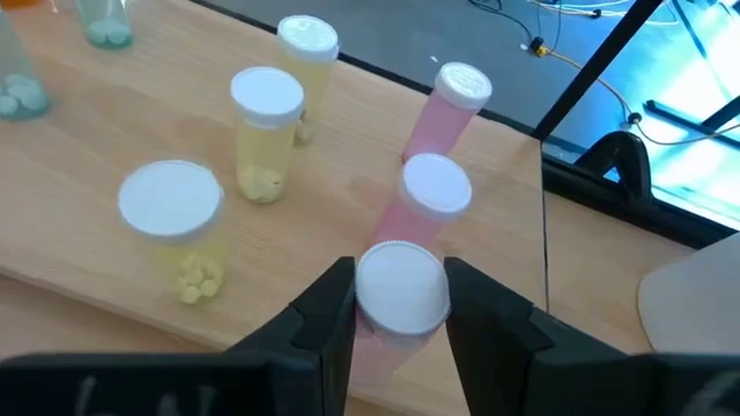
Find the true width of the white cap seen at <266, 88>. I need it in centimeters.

Approximately 2.4 cm.

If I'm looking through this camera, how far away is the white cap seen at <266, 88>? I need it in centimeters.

13.3 cm from the camera.

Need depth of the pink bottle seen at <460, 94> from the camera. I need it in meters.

Approximately 0.175 m.

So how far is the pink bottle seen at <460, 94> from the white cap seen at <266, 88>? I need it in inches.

They're about 3.6 in apart.

